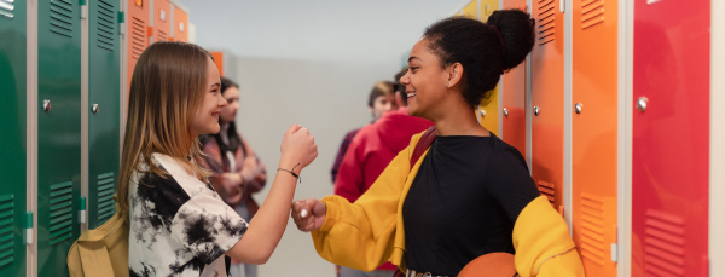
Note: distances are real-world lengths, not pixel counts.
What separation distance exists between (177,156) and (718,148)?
1.15 m

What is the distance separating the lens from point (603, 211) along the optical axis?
143 centimetres

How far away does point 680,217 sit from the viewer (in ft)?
3.82

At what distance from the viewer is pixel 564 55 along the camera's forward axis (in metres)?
1.62

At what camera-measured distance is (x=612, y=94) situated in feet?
4.50

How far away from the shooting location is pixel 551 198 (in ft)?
5.64

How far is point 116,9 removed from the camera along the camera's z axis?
7.47ft

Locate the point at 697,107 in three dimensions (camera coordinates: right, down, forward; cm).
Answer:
(60, -6, 110)

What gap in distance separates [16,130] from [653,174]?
4.92 ft

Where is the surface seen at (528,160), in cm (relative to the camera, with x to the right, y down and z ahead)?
(50, 7, 187)

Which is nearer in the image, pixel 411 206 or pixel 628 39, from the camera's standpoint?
pixel 628 39

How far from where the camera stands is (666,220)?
121 centimetres

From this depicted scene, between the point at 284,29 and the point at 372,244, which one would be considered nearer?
the point at 372,244

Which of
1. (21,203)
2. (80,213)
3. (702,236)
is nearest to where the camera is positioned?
(702,236)

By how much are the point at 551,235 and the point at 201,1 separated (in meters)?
4.86

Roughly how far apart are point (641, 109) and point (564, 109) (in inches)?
13.9

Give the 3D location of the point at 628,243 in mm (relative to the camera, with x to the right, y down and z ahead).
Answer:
(583, 230, 1346)

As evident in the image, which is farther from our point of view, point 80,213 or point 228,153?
point 228,153

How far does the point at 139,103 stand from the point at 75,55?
56 centimetres

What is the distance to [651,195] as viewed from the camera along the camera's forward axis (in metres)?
1.24

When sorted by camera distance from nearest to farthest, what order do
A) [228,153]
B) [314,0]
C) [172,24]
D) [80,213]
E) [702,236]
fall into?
[702,236] < [80,213] < [172,24] < [228,153] < [314,0]

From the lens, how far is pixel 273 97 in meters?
5.75

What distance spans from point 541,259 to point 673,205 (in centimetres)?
31
